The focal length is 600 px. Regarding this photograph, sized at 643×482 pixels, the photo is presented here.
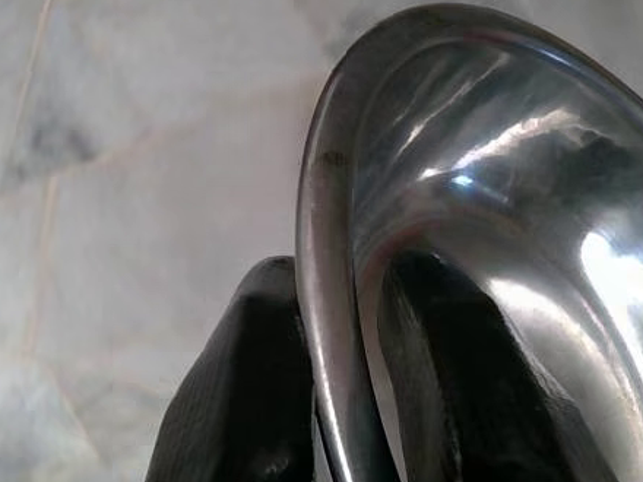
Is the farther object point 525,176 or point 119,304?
point 119,304

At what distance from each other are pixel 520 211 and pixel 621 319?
0.140 feet

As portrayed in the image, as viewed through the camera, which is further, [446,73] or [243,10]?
[243,10]

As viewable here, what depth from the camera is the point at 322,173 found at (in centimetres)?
8.4

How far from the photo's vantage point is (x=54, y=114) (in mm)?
712

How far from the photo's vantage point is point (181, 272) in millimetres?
689

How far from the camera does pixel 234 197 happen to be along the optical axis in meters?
0.72

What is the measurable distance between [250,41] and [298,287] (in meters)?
0.77

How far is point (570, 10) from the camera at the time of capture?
83.2 cm

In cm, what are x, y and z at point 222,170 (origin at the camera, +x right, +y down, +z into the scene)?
(-12.1, -8.6, 72.5)

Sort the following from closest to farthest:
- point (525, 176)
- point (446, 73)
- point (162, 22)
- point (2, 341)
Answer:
point (446, 73) → point (525, 176) → point (2, 341) → point (162, 22)

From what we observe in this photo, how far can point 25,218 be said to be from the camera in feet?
2.24

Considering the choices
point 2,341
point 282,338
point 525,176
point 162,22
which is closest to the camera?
point 282,338

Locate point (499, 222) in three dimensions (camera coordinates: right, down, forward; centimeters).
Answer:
(4.9, -0.5, 16.6)

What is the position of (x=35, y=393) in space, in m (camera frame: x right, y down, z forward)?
(-0.320, 0.171, 0.654)

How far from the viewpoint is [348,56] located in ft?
0.34

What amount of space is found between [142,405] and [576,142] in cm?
60.6

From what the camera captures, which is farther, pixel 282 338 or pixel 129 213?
pixel 129 213

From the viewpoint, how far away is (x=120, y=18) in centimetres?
76.4

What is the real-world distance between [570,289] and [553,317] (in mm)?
11

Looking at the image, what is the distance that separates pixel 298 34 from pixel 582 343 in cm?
71.7

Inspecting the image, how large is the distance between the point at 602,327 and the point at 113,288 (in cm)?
60.1

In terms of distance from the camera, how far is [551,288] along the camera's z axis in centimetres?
17.1
